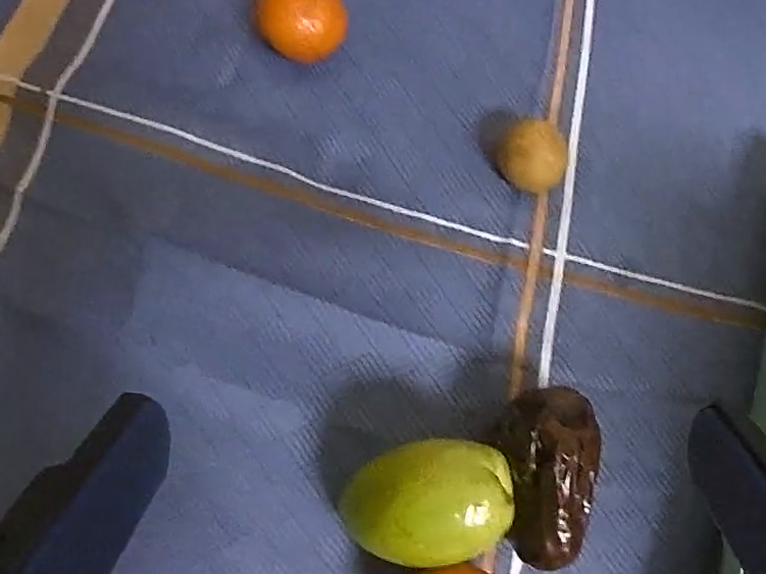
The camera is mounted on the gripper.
Scanning the photo from top to bottom, do you reach the green fruit @ <432, 503> after the yellowish fruit @ <534, 148>?
yes
If this photo were flipped upside down, would the green fruit @ <432, 503> appear below the yellowish fruit @ <534, 148>?
no
